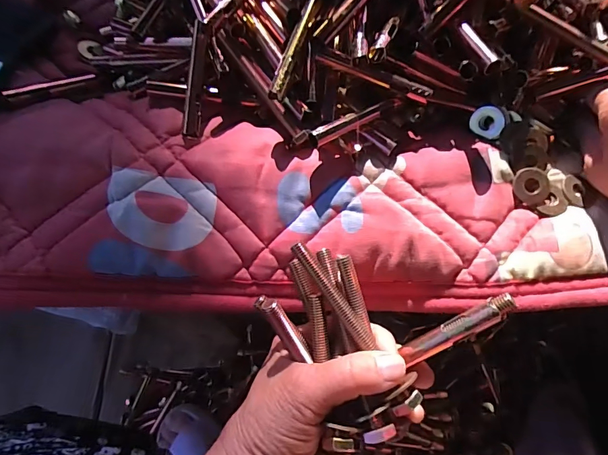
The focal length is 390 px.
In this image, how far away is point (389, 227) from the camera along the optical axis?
0.850ft

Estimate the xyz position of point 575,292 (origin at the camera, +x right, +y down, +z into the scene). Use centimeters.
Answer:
(17.8, 4.3, 25.6)

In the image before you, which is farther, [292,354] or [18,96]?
[18,96]

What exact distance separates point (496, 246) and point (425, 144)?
0.285 feet

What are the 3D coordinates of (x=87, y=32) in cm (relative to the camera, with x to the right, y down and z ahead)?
(-19.2, -17.3, 34.6)

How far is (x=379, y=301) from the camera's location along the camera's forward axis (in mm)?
268

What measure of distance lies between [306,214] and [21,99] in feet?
0.727

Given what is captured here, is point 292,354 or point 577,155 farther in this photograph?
point 577,155

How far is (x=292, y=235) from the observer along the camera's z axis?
0.857 feet

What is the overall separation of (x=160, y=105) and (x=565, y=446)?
1.936ft

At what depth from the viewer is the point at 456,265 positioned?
26.1 centimetres

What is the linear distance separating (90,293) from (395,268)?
7.74 inches

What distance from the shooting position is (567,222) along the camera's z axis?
0.265m

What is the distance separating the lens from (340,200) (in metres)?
0.268

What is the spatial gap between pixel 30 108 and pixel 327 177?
0.730ft

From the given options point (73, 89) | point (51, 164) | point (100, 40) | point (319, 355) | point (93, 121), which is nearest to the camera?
point (319, 355)

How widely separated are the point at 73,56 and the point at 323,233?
274 millimetres

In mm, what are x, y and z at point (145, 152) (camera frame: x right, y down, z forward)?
(-109, -52, 269)

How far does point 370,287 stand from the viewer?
265 millimetres

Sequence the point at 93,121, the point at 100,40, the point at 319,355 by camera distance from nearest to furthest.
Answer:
the point at 319,355
the point at 93,121
the point at 100,40

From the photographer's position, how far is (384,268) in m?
0.261

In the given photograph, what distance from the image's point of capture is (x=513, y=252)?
263mm

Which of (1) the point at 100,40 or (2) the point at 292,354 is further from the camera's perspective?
(1) the point at 100,40
